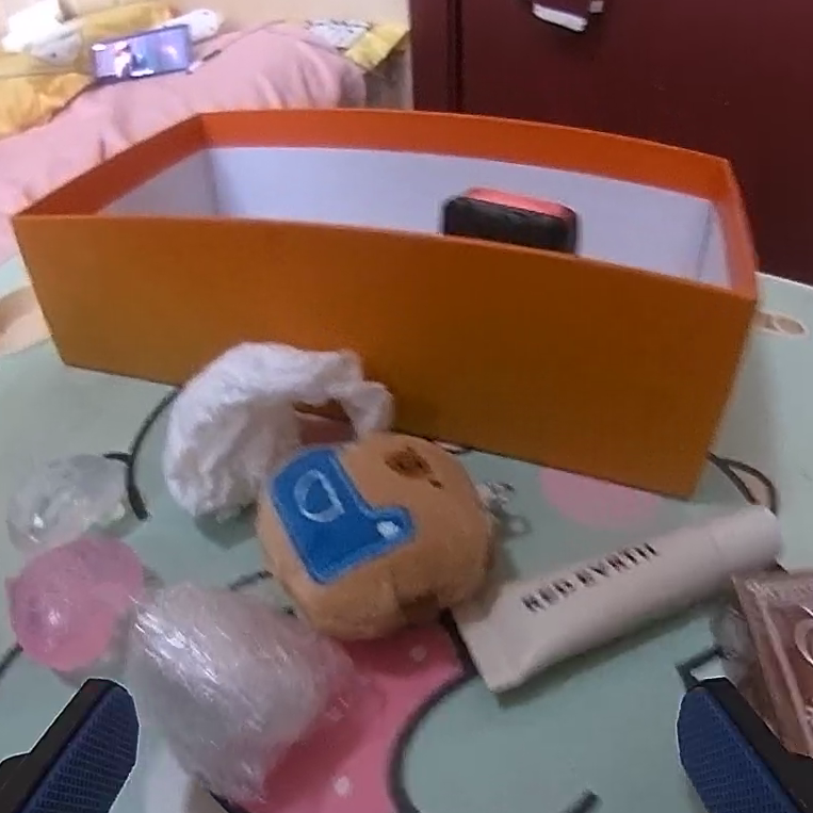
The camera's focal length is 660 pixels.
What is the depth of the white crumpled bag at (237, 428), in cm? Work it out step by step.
Actual span ≈ 5.8 cm
Edges: (162, 470), (359, 360)
Span in pixels = √((359 - 162)² + (470 - 360)²) = 226 px
Distance from the camera = focal length · actual span / span in pixels = 660 · 5.8 / 226 = 16.9 cm
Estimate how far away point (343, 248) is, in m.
0.156
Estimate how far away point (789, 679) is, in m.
0.117
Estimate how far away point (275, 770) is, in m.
0.130
